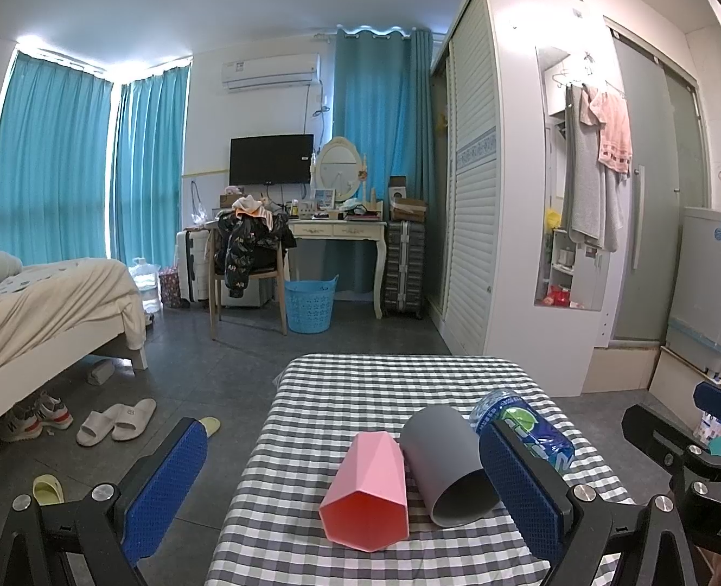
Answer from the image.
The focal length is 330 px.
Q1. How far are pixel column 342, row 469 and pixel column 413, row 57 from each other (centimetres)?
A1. 300.7

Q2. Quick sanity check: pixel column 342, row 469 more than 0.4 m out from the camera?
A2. no

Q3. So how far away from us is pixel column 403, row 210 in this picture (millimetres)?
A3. 2305

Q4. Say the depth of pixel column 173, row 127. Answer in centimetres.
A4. 260.7

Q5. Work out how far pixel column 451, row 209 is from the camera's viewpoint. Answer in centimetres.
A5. 196.0

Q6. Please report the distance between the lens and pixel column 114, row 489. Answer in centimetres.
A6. 5.4

